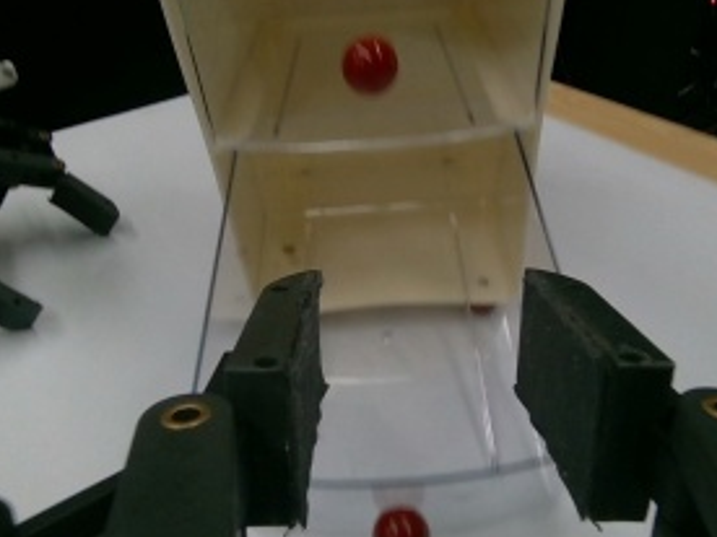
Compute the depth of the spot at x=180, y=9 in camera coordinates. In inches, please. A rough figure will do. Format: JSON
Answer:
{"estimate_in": 7}
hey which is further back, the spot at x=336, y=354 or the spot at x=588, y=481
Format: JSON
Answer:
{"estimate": "spot at x=336, y=354"}
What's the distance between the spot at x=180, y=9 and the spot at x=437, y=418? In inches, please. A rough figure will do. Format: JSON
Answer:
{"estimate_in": 7}
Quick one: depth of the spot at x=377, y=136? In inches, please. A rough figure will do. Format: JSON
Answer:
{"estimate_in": 9}
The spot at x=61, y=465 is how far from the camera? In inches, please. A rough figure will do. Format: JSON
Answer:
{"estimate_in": 9}
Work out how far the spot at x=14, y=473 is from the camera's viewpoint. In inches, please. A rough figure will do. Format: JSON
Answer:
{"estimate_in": 9}
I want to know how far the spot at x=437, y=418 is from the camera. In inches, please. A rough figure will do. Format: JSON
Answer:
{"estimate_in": 9}
